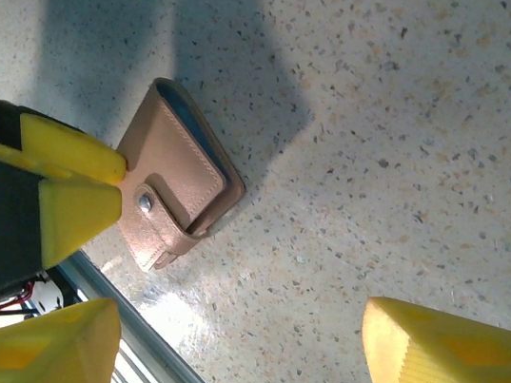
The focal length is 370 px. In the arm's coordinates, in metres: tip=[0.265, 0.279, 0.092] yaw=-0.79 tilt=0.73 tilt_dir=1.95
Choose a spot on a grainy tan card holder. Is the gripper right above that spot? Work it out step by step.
Grainy tan card holder: pixel (181, 183)
Going straight down, the gripper lands at: (366, 230)
Offset right in the picture: about -0.091 m
Offset up in the picture: about 0.012 m
Picture right, in the arm's axes = (cos(yaw), sin(yaw)) = (cos(-0.79), sin(-0.79)) = (0.704, -0.710)
Picture up, in the arm's axes = (-sin(yaw), cos(yaw)) = (0.710, 0.704)
Move = offset right * picture right + offset up * picture up = -0.091 * (0.704, -0.710) + 0.012 * (0.710, 0.704) = (-0.056, 0.073) m
Target = tip + move = (0.265, 0.279) + (-0.056, 0.073) = (0.209, 0.352) m
Length of the move = sqrt((-0.056)^2 + 0.073^2) = 0.092 m
Lined up (within 0.02 m)? 0.092 >= 0.02, so no
